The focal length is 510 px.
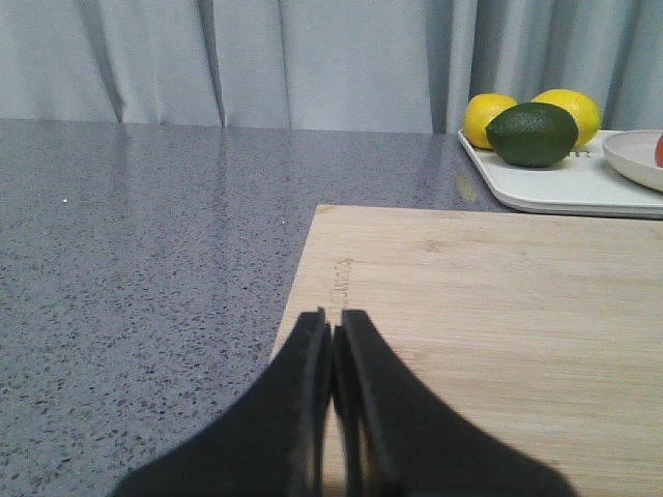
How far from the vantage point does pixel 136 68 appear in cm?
65.0

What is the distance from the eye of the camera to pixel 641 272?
0.985ft

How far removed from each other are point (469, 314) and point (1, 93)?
68.2 centimetres

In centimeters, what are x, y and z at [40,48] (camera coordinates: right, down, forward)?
(-36.4, -22.2, 64.0)

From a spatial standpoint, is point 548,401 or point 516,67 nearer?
point 548,401

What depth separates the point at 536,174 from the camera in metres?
0.510

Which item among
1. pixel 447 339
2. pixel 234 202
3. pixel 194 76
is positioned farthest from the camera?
pixel 194 76

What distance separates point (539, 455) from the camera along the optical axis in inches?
7.00

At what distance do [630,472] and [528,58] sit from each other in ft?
1.962

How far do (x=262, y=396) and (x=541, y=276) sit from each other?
24.8 centimetres

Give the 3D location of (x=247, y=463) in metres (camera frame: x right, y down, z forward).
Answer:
(-0.010, 0.029, 0.061)

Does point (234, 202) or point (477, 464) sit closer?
point (477, 464)

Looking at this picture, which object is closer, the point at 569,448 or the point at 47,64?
the point at 569,448

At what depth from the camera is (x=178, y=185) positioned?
46.6 cm

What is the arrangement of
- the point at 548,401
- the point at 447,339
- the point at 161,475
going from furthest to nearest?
the point at 447,339, the point at 548,401, the point at 161,475

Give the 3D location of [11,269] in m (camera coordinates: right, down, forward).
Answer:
(-0.199, 0.028, 0.318)

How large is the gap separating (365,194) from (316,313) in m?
0.338

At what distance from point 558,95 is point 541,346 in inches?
16.94

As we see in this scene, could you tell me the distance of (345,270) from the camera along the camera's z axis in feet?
0.952

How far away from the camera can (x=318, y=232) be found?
33.7 cm

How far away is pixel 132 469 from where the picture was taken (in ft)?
0.602

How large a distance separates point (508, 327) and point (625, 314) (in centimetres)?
6.6

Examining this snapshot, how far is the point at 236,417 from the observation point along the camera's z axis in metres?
0.073
